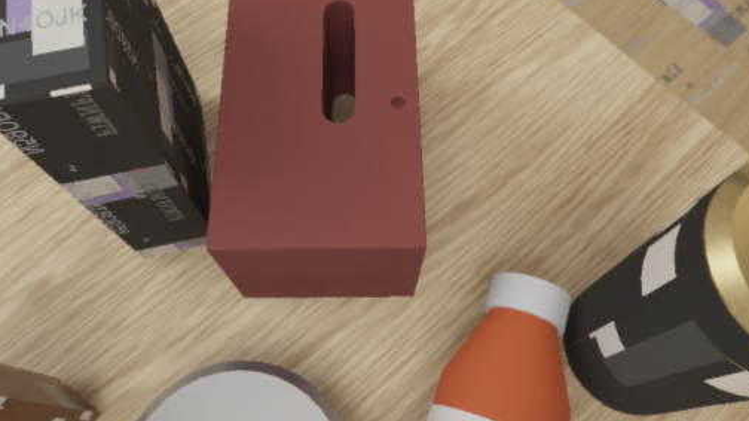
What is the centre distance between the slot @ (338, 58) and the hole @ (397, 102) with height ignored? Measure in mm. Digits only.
28

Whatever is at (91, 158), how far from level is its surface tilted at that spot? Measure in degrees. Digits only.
90

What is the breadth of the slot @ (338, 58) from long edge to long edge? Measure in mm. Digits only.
12

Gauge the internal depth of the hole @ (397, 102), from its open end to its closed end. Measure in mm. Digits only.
4

